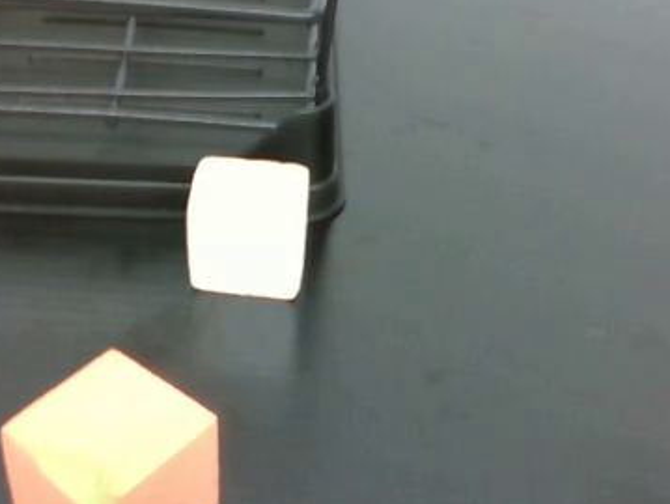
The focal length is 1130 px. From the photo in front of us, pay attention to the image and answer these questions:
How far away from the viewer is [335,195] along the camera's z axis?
1.309 feet

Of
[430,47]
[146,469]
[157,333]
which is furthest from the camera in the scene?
[430,47]

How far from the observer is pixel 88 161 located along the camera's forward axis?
0.388m

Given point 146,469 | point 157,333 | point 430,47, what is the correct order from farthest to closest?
point 430,47 → point 157,333 → point 146,469

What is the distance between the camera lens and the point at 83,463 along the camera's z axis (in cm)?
26.4

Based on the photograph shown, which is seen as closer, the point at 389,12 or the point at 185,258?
the point at 185,258

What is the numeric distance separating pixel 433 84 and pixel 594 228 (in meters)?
0.099

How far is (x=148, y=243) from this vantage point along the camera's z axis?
0.373 m

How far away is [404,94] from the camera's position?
45.4cm

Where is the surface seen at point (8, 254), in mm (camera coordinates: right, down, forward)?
(-104, 1, 363)

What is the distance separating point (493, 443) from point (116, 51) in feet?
0.709

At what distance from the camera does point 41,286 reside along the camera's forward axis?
35.3 centimetres

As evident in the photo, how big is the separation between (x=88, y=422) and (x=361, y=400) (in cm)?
9.0

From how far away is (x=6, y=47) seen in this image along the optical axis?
1.438 feet

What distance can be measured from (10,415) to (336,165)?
14.8cm

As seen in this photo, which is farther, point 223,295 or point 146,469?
point 223,295

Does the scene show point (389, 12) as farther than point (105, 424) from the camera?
Yes

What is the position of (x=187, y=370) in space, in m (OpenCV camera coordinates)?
(-0.044, 0.035, 0.334)

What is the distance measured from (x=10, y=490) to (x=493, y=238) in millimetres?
181

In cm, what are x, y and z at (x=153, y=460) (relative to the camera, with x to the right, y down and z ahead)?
(-4.3, 4.9, 26.6)

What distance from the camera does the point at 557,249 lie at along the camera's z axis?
390mm

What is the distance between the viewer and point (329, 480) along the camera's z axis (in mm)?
309

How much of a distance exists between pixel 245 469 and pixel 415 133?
172mm
